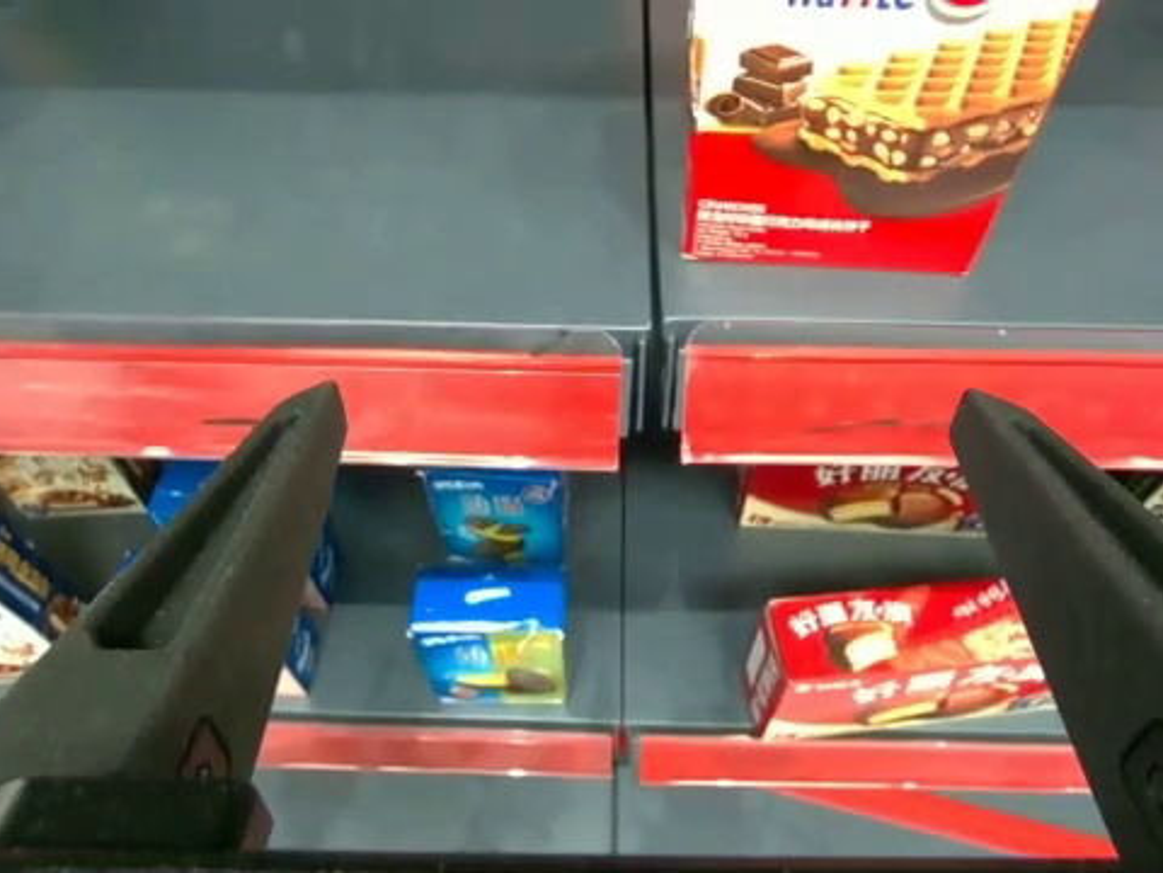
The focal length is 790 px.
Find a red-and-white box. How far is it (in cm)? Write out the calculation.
Pixel: (873, 100)
Edges: (693, 125), (1032, 137)
Size in pixels = √((1032 − 693)² + (137 − 125)²) = 339 px
True size ≈ 9.2 cm
Distance from the camera = focal length × true size / size in pixels = 790 × 9.2 / 339 = 21.4 cm
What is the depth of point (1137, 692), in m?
0.08
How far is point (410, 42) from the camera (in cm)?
35.5
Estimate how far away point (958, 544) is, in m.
0.65
